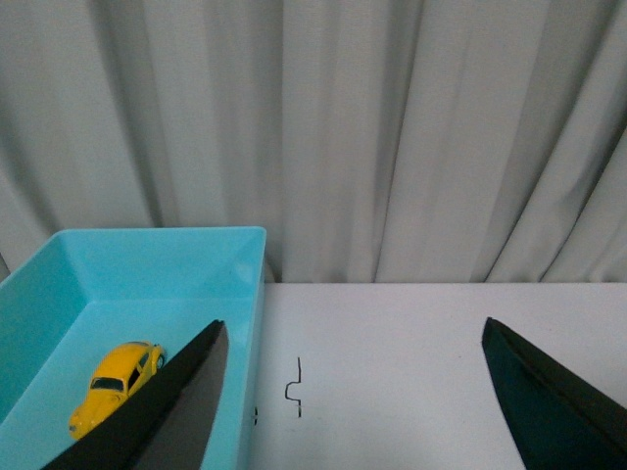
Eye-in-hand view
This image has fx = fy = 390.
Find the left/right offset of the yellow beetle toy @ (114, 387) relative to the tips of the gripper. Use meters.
0.182 left
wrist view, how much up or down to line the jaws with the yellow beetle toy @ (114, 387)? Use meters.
0.210 down
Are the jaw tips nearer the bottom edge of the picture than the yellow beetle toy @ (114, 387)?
no
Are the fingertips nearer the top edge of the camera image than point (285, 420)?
yes
